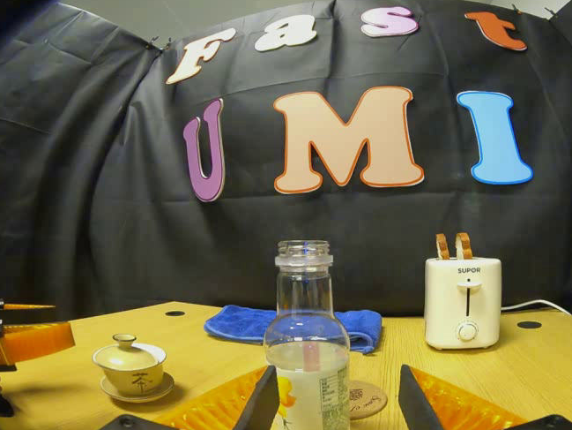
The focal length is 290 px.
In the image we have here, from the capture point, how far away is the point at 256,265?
740mm

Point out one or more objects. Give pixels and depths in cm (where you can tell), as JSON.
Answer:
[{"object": "white toaster", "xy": [461, 301], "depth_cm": 32.1}, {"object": "teacup", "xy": [130, 369], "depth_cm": 21.6}, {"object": "round brown coaster", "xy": [366, 398], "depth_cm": 22.4}, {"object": "uncapped clear water bottle", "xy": [309, 355]}]

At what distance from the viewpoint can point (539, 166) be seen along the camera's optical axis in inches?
17.18

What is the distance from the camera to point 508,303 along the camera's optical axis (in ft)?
1.472

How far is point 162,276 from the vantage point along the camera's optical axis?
898mm

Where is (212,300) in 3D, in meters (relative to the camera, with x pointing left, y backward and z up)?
(0.233, -0.803, -0.284)

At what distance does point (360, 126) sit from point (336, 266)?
39.0 cm

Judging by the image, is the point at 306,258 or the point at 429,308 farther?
the point at 429,308

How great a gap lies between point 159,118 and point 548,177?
1.309 meters

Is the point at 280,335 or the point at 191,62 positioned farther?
the point at 191,62

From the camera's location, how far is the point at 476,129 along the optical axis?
1.702 feet

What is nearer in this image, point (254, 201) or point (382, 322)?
point (382, 322)

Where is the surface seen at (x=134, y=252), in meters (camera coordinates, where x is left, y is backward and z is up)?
(0.606, -0.981, -0.142)

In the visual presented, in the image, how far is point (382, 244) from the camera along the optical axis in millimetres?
596

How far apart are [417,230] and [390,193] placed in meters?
0.111

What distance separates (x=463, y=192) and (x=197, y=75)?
3.481 feet

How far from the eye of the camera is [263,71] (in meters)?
0.817

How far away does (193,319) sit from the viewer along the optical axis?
25.24 inches
